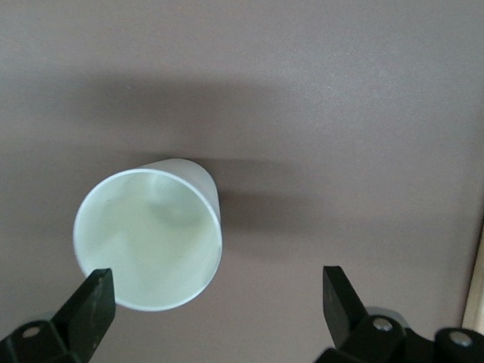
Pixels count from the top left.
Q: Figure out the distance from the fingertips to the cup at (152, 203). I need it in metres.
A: 0.109
